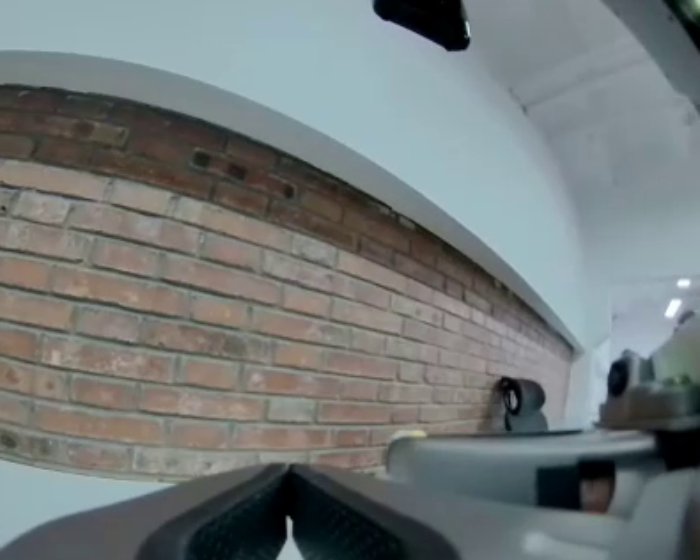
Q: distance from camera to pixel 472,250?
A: 84.4 centimetres.
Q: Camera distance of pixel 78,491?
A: 18.2 centimetres.
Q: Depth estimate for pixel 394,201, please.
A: 65.4 centimetres.
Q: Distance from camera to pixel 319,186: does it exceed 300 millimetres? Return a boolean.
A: True
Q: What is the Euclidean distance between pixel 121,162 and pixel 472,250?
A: 91.2 centimetres.
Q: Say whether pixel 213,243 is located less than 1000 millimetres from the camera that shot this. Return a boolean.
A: True
